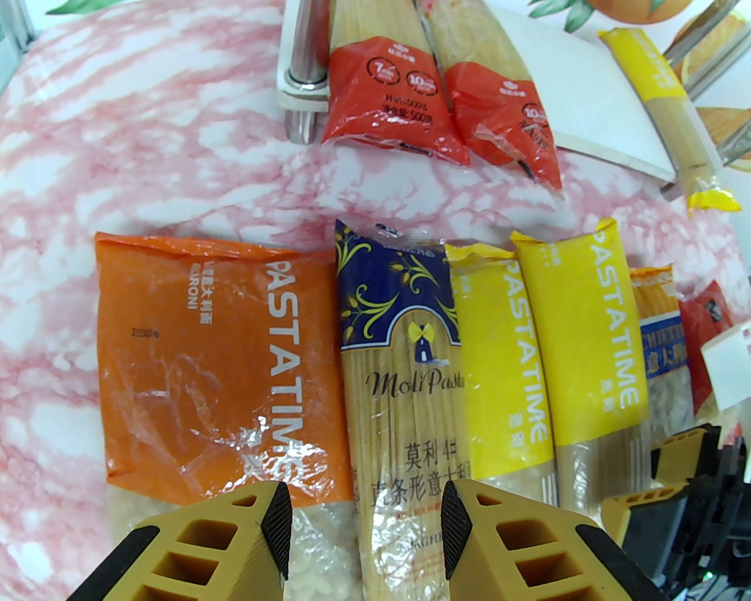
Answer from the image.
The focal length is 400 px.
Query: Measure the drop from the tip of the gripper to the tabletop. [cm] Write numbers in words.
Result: Fifteen centimetres.
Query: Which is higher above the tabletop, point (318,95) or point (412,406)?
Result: Point (318,95).
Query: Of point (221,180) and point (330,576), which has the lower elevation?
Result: Point (221,180).
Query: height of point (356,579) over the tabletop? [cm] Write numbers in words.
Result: Three centimetres.
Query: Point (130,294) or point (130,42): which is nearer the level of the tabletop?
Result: Point (130,42).
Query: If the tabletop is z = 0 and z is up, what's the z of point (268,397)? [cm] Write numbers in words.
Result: Five centimetres.
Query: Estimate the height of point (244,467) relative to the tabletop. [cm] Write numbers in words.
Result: Five centimetres.
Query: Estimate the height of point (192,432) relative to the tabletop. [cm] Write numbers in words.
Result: Five centimetres.
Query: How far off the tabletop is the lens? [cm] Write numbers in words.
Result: Twenty-five centimetres.
